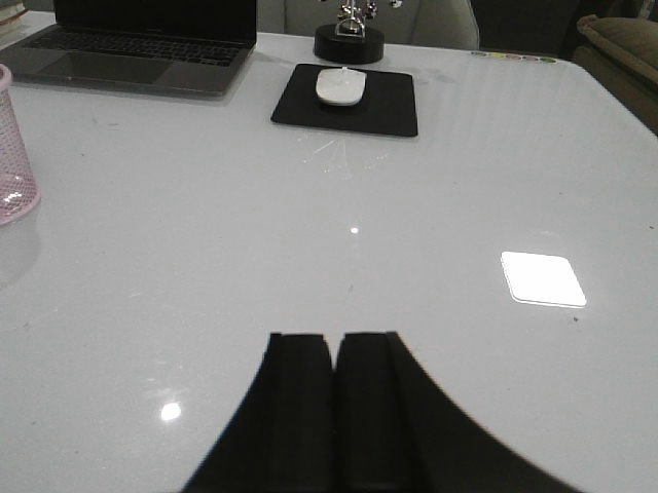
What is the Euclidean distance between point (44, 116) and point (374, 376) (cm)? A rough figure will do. approximately 55 centimeters
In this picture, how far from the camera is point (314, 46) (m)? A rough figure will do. approximately 0.77 meters
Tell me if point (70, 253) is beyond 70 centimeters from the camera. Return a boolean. false
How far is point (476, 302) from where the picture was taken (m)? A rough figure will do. approximately 0.35 meters
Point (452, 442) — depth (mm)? approximately 74 millimeters
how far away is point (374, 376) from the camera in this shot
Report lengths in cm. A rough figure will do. approximately 10 centimeters
